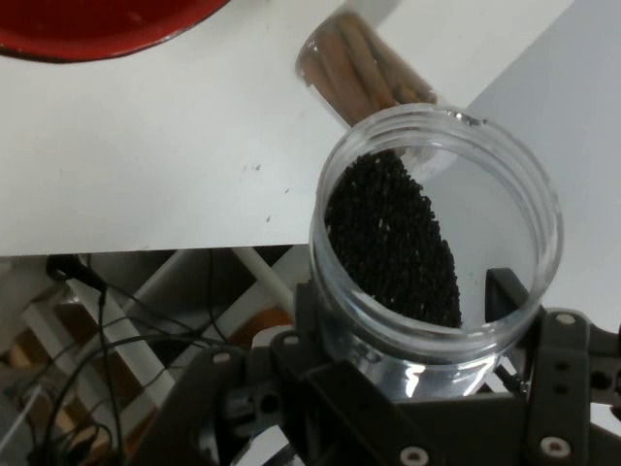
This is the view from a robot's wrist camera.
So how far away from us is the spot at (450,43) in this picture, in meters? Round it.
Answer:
around 0.60 m
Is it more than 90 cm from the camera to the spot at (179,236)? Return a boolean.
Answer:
false
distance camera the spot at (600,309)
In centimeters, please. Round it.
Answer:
around 88 cm
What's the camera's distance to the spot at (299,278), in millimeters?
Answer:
around 1312 mm
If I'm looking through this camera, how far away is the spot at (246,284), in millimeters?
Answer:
around 1464 mm
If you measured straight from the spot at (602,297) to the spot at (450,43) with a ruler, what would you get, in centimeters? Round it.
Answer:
around 50 cm
